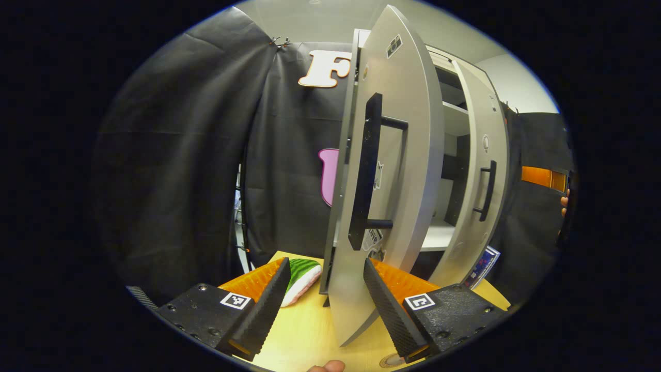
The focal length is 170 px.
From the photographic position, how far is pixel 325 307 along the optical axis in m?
0.41

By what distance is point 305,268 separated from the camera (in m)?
0.47

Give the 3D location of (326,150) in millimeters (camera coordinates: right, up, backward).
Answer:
(-15, 174, -640)

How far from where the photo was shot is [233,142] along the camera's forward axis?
0.50 m

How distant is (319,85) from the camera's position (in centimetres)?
57.1

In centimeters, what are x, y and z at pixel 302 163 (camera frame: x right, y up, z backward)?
(-11.4, 11.7, -66.0)

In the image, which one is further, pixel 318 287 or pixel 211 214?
pixel 318 287

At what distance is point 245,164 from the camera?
0.62 m

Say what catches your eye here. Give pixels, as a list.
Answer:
- black bar handle (366,170)

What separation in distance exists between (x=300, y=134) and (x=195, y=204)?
0.49 m

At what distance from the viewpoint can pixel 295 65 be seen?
57.7cm

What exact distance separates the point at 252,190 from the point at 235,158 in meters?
0.18

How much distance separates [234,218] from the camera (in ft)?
2.08

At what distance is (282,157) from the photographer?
26.03 inches

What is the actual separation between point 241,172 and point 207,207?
246 mm

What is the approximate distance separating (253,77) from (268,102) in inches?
6.19

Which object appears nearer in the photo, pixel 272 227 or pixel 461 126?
pixel 461 126

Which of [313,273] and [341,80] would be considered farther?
[341,80]
